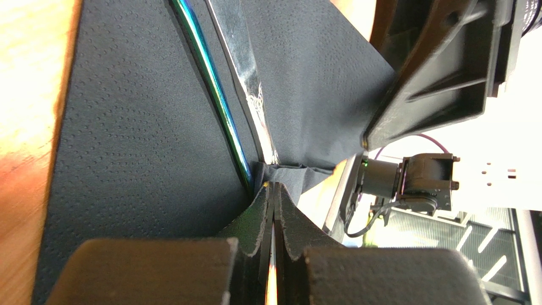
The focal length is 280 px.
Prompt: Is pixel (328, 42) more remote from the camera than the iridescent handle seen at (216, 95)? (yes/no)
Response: Yes

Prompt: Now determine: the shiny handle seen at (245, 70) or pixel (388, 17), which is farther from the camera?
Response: Pixel (388, 17)

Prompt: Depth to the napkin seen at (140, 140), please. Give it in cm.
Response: ~7.7 centimetres

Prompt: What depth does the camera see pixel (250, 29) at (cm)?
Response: ~11.0 centimetres

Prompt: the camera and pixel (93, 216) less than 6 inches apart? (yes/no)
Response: Yes

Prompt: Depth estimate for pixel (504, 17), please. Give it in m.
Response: ~0.148 metres

